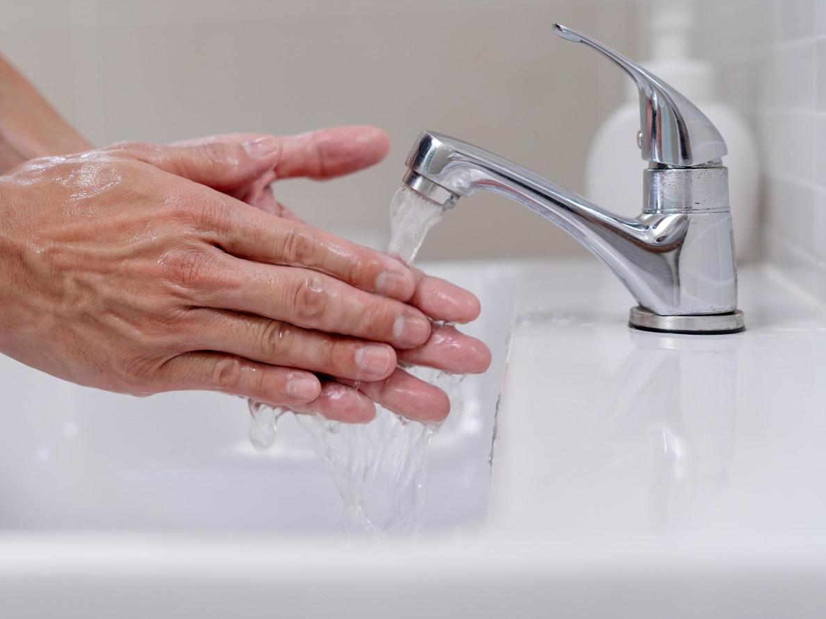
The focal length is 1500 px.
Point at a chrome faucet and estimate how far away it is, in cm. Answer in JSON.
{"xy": [630, 247], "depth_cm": 62.9}
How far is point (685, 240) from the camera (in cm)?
62.8
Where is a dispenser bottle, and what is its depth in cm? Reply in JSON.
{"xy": [689, 82], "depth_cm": 80.6}
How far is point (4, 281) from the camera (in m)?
0.590
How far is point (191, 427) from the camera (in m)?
0.828
